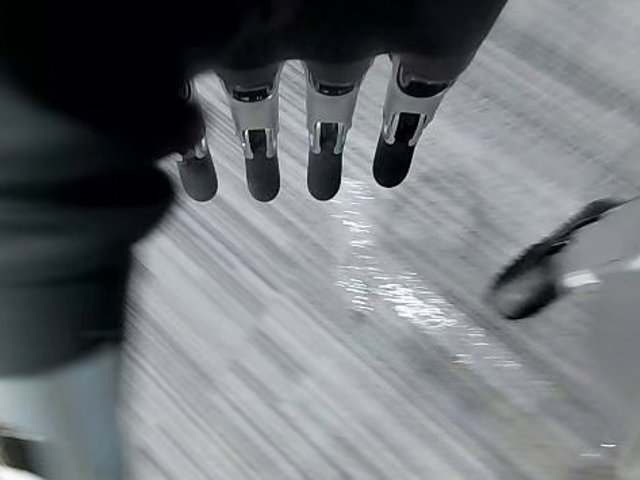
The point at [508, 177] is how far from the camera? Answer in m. Depth: 0.587m.
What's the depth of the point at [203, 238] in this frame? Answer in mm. That's 716mm.
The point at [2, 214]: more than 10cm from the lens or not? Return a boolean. False
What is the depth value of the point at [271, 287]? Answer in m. Maybe 0.661m.
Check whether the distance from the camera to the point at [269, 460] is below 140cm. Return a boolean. True
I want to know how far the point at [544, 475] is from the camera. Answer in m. Its depth is about 0.535m.
